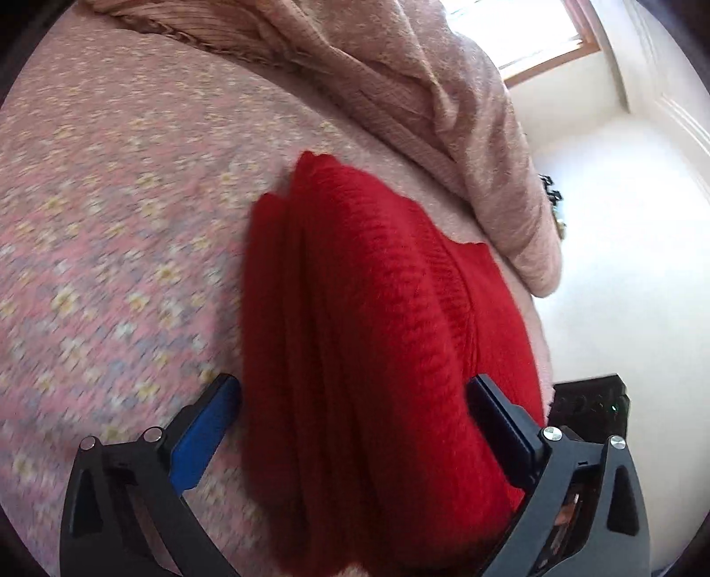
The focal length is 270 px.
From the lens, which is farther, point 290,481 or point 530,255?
point 530,255

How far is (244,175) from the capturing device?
0.137 metres

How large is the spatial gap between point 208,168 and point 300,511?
0.574ft

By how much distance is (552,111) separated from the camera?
160.8cm

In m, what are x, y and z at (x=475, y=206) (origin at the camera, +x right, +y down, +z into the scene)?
(0.197, -0.149, 0.398)

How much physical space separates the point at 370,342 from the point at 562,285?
207.3 cm

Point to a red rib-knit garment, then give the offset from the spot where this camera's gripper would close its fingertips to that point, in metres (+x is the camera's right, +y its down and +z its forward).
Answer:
[355,289], offset (0.000, -0.037, -0.045)

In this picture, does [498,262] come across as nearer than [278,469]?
No

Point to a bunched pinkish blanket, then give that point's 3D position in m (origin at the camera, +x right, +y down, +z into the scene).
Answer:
[444, 89], at (0.093, -0.219, 0.214)

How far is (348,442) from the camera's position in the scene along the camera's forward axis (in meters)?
0.083

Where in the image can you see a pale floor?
(621, 266)

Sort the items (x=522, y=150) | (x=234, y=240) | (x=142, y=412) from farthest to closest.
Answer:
(x=522, y=150) → (x=234, y=240) → (x=142, y=412)

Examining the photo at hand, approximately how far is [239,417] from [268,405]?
0.045ft

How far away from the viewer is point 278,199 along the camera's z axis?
0.463 ft

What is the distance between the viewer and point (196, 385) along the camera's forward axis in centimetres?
8.8

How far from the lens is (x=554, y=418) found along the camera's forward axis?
23.7cm

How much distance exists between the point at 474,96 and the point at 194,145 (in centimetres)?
27.9

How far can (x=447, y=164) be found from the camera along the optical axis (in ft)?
1.025

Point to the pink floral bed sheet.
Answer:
(111, 222)

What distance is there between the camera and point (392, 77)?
19.1cm

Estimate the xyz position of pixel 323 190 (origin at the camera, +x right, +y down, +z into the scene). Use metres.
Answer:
(-0.013, -0.042, 0.101)
